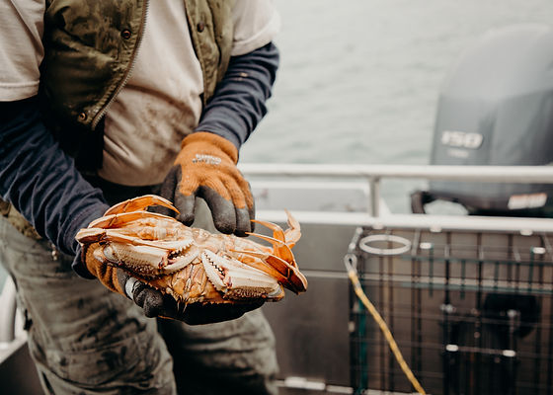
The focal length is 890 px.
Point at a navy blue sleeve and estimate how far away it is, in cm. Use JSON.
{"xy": [241, 95], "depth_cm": 152.2}
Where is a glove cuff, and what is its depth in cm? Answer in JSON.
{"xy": [210, 144], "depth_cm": 138.8}
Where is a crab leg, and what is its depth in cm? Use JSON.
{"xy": [139, 204], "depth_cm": 124.4}
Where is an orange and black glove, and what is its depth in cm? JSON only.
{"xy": [155, 296], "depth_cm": 117.9}
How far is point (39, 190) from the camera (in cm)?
126.9
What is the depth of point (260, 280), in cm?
119.3
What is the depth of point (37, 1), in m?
1.228
